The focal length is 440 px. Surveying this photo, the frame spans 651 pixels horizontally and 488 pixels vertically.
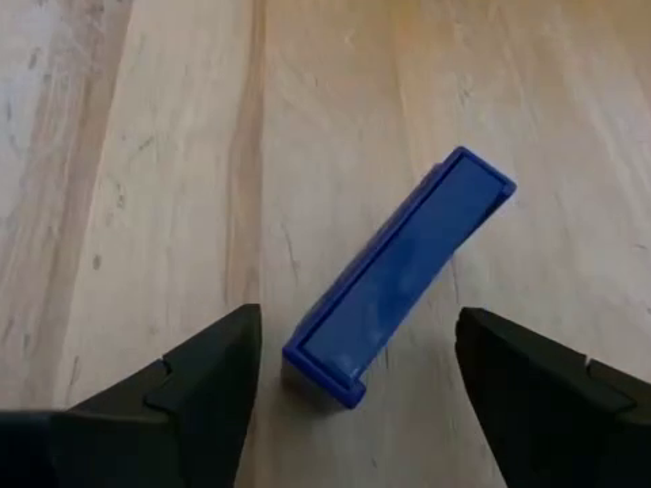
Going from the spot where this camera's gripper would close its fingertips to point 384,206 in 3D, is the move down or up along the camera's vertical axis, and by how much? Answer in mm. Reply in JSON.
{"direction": "up", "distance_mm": 30}

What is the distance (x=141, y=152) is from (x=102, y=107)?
21 millimetres

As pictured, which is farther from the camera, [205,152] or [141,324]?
[205,152]

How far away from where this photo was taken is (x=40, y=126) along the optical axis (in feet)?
0.42

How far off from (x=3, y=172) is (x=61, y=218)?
2.3 cm

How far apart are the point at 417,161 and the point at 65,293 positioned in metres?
0.11

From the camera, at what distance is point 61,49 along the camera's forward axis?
0.14m

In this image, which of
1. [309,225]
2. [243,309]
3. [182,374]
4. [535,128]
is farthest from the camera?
[535,128]

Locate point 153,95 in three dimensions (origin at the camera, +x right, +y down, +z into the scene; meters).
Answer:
(-0.054, -0.047, 0.137)

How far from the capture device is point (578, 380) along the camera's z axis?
0.07 meters

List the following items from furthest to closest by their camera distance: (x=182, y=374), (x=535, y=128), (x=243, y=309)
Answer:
(x=535, y=128)
(x=243, y=309)
(x=182, y=374)

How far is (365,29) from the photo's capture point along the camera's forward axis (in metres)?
0.16

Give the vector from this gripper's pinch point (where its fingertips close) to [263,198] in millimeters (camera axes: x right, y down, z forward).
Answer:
(-26, -32, 18)

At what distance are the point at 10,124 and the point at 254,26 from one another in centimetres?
8.4

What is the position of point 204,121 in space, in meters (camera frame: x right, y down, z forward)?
(-0.038, -0.038, 0.135)

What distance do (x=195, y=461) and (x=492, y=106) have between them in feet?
0.46

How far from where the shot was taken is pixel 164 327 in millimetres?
109

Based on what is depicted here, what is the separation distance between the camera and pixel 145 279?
11.3cm

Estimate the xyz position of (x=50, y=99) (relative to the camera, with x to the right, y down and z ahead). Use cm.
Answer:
(-8.4, -4.4, 13.1)

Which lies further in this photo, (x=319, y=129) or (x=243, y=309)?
(x=319, y=129)

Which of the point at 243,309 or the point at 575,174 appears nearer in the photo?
the point at 243,309

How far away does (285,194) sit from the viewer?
0.421ft

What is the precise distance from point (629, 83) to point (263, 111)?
137 millimetres

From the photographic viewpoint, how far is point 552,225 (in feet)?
0.45

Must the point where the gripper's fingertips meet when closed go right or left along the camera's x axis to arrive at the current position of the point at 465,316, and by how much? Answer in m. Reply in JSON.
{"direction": "right", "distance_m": 0.024}

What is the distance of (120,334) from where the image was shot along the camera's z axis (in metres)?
0.11

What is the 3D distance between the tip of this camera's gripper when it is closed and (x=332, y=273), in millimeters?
17
